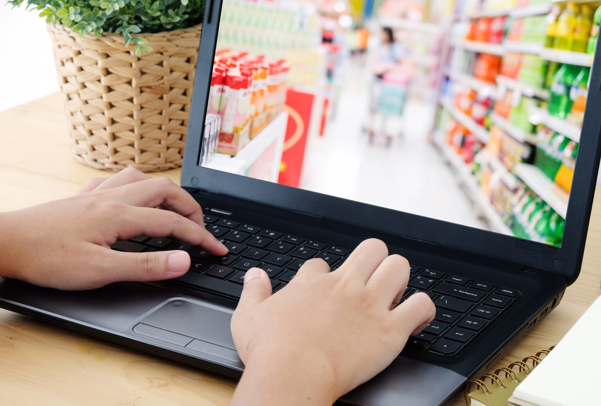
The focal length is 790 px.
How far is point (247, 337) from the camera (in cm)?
44.5
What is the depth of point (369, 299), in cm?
46.6
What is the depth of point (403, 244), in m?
0.599
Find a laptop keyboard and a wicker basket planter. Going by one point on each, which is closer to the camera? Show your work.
Laptop keyboard: pixel (295, 251), depth ~ 56.6 cm
Wicker basket planter: pixel (127, 97), depth ~ 71.6 cm
Compare the depths: 56.6 < 71.6
Closer: laptop keyboard
